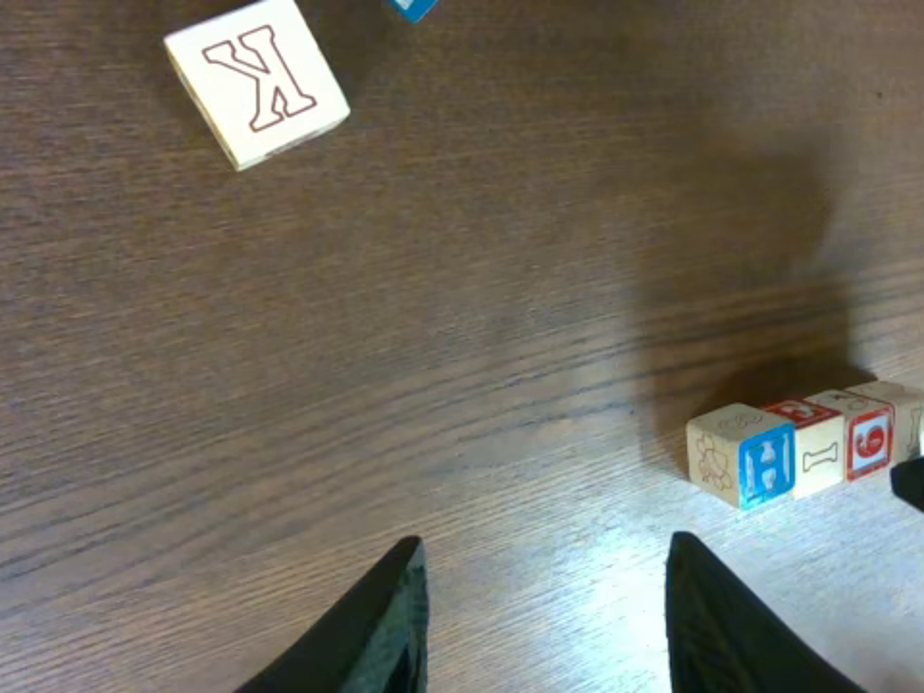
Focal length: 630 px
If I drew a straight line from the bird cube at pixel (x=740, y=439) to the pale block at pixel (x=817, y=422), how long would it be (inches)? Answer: I'd say 1.6in.
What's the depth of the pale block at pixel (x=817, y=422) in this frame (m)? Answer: 0.258m or so.
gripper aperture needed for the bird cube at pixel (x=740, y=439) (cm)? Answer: 4.1cm
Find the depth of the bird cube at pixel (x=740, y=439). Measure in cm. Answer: It's roughly 24.1cm from the lens.
